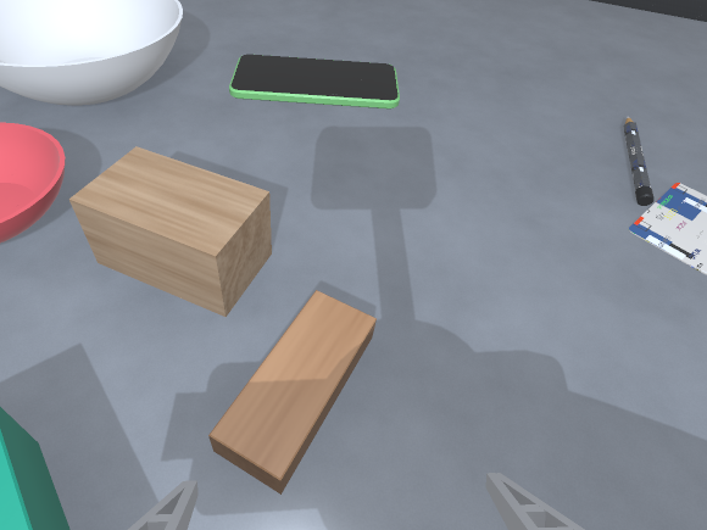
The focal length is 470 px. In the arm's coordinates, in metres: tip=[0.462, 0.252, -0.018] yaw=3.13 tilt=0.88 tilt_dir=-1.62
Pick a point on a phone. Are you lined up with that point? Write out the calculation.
Phone: at (315, 82)
Going straight down, the gripper lands at: (332, 521)
Error right in the picture ~ 0.000 m
Error up in the picture ~ 0.357 m
Picture right, in the arm's axes = (cos(yaw), sin(yaw)) = (cos(3.13), sin(3.13)) = (-1.000, 0.012)
Picture up, in the arm's axes = (-sin(yaw), cos(yaw)) = (-0.012, -1.000)
Move = error right * picture right + error up * picture up = 0.000 * (-1.000, 0.012) + 0.357 * (-0.012, -1.000) = (-0.004, -0.357) m
Goal = tip + move = (0.462, 0.252) + (-0.004, -0.357) = (0.458, -0.105) m
Distance to move = sqrt((-0.004)**2 + (-0.357)**2) = 0.357 m
Lined up (within 0.02 m)? 0.357 >= 0.02, so no
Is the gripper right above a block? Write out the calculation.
Block: at (293, 391)
Going straight down, the gripper lands at: (332, 521)
Error right in the picture ~ -0.017 m
Error up in the picture ~ 0.048 m
Picture right, in the arm's axes = (cos(yaw), sin(yaw)) = (cos(3.13), sin(3.13)) = (-1.000, 0.012)
Picture up, in the arm's axes = (-sin(yaw), cos(yaw)) = (-0.012, -1.000)
Move = error right * picture right + error up * picture up = -0.017 * (-1.000, 0.012) + 0.048 * (-0.012, -1.000) = (0.016, -0.048) m
Goal = tip + move = (0.462, 0.252) + (0.016, -0.048) = (0.478, 0.204) m
Distance to move = sqrt(0.016**2 + (-0.048)**2) = 0.051 m
Lined up (within 0.02 m)? 0.051 >= 0.02, so no
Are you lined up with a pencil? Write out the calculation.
Pencil: at (638, 165)
Going straight down, the gripper lands at: (332, 521)
Error right in the picture ~ 0.246 m
Error up in the picture ~ 0.242 m
Picture right, in the arm's axes = (cos(yaw), sin(yaw)) = (cos(3.13), sin(3.13)) = (-1.000, 0.012)
Picture up, in the arm's axes = (-sin(yaw), cos(yaw)) = (-0.012, -1.000)
Move = error right * picture right + error up * picture up = 0.246 * (-1.000, 0.012) + 0.242 * (-0.012, -1.000) = (-0.249, -0.239) m
Goal = tip + move = (0.462, 0.252) + (-0.249, -0.239) = (0.213, 0.013) m
Distance to move = sqrt((-0.249)**2 + (-0.239)**2) = 0.345 m
Lined up (within 0.02 m)? 0.345 >= 0.02, so no
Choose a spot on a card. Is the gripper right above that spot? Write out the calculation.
Card: at (677, 226)
Going straight down, the gripper lands at: (332, 521)
Error right in the picture ~ 0.251 m
Error up in the picture ~ 0.183 m
Picture right, in the arm's axes = (cos(yaw), sin(yaw)) = (cos(3.13), sin(3.13)) = (-1.000, 0.012)
Picture up, in the arm's axes = (-sin(yaw), cos(yaw)) = (-0.012, -1.000)
Move = error right * picture right + error up * picture up = 0.251 * (-1.000, 0.012) + 0.183 * (-0.012, -1.000) = (-0.253, -0.180) m
Goal = tip + move = (0.462, 0.252) + (-0.253, -0.180) = (0.209, 0.072) m
Distance to move = sqrt((-0.253)**2 + (-0.180)**2) = 0.310 m
Lined up (within 0.02 m)? 0.310 >= 0.02, so no
